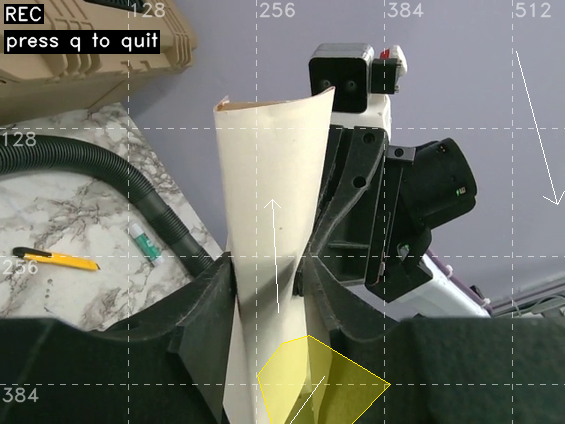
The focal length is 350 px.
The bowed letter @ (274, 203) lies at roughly 129mm from the camera.
